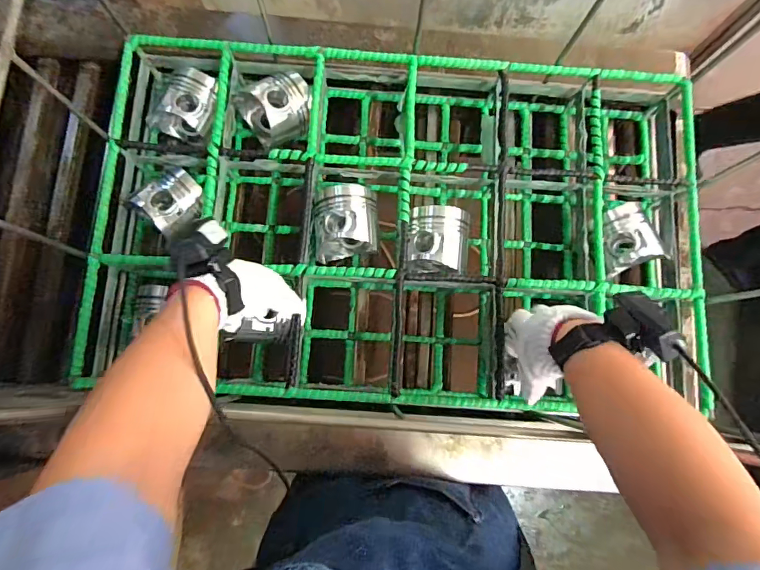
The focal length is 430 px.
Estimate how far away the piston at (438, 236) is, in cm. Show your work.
Endpoints: (438, 204), (438, 276)
Physical size ≈ 10.2 cm
Size in the image = 276 - 204 = 72 px
Depth = focal length * physical size / size in the image = 430 * 10.2 / 72 = 60.9 cm
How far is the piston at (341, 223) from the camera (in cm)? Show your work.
Endpoints: (342, 183), (342, 260)
Physical size ≈ 10.8 cm
Size in the image = 260 - 183 = 77 px
Depth = focal length * physical size / size in the image = 430 * 10.8 / 77 = 60.3 cm
